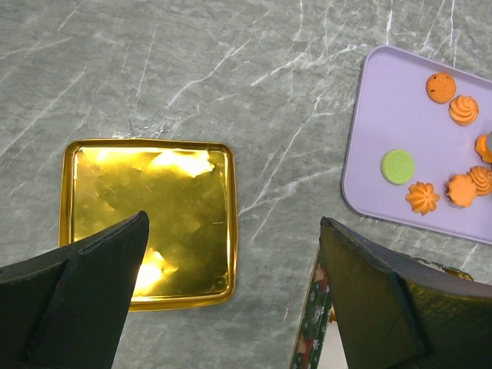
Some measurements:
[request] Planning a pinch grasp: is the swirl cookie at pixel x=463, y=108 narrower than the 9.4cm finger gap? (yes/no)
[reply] Yes
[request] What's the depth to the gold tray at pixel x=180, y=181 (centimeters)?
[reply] 33.3
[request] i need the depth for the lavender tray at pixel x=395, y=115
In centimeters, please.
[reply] 39.2
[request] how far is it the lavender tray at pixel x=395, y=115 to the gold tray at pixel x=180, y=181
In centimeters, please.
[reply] 28.9
